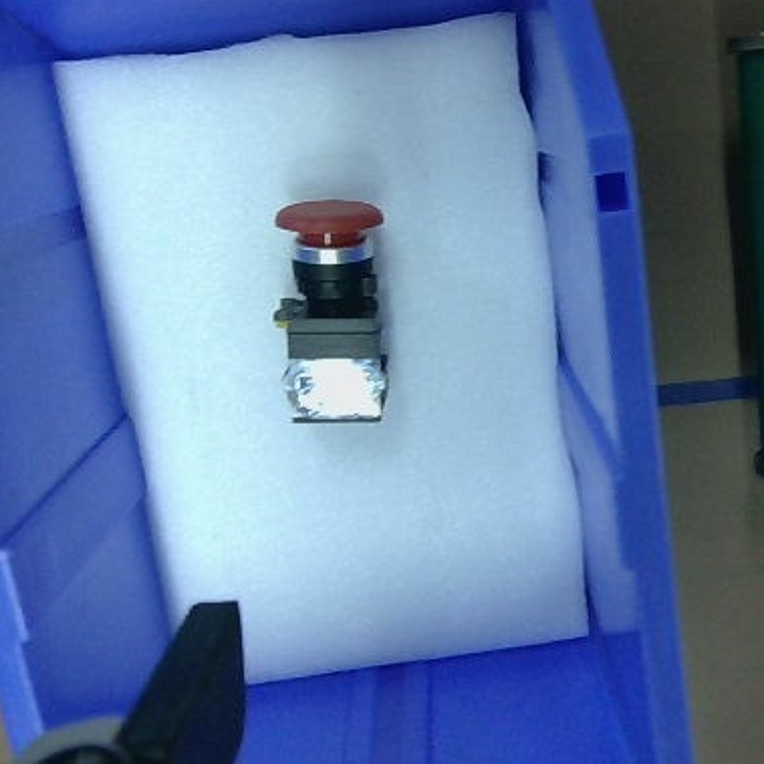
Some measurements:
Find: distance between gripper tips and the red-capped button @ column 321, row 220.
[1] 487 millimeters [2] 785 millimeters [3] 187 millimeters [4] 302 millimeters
3
